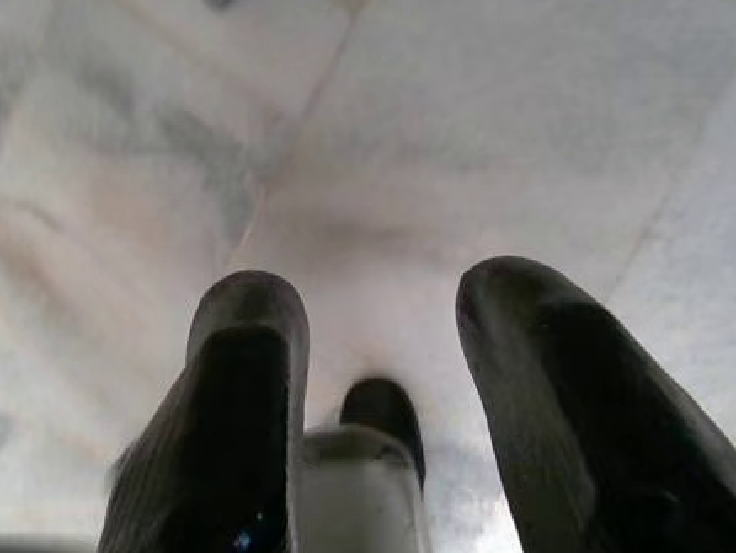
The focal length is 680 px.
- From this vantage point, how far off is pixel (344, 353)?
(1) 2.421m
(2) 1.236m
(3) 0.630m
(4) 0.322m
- (3) 0.630m
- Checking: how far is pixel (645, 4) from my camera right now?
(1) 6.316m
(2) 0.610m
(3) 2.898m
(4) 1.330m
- (2) 0.610m
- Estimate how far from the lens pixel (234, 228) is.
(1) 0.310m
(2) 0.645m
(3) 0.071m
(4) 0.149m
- (2) 0.645m
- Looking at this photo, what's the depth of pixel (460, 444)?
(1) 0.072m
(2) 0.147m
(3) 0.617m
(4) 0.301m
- (3) 0.617m
